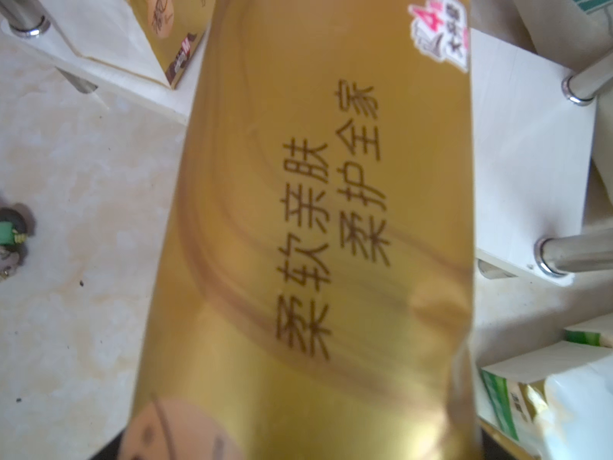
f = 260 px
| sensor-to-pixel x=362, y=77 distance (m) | 0.066 |
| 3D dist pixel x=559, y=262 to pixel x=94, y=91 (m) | 0.448 |
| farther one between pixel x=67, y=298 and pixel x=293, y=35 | pixel x=67, y=298 |
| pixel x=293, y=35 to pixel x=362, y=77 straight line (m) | 0.021 |
